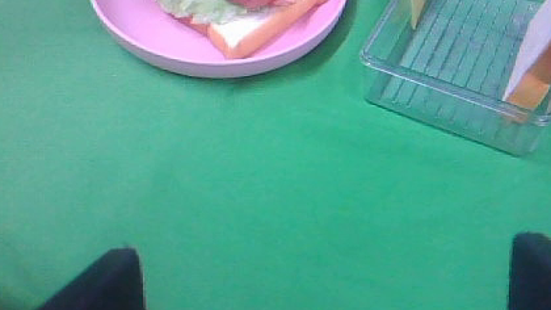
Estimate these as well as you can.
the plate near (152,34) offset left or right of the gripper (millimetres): left: 119
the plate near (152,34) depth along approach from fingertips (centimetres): 39.5
